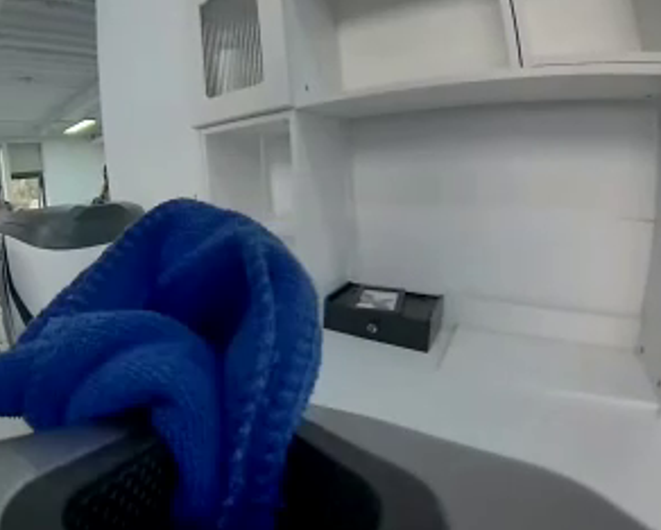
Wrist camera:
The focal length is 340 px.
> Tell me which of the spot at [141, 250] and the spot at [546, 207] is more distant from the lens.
the spot at [546, 207]
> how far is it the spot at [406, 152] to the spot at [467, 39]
~11 inches
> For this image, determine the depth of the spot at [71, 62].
~87 inches
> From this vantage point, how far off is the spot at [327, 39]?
~29 inches
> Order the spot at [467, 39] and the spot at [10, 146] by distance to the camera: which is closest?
the spot at [467, 39]
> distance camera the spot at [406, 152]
~32 inches
